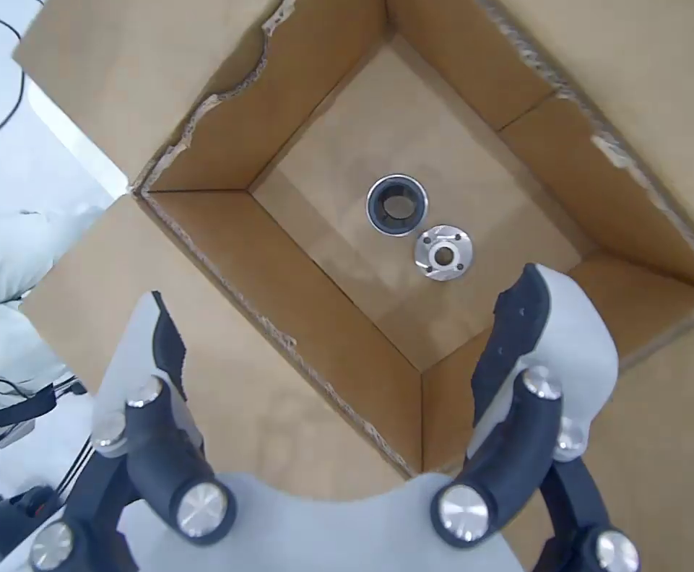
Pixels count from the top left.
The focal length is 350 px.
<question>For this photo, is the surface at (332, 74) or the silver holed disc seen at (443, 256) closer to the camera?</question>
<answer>That would be the surface at (332, 74).</answer>
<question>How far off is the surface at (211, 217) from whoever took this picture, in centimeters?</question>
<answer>It's 28.2 cm away.</answer>
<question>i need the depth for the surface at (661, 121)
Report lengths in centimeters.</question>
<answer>I'd say 14.9 cm.</answer>
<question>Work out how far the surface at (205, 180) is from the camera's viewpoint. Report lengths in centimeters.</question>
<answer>Roughly 28.5 cm.</answer>
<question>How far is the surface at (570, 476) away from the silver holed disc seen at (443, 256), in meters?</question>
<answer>Best guess: 0.287 m.</answer>
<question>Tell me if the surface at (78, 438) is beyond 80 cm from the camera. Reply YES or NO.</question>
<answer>YES</answer>
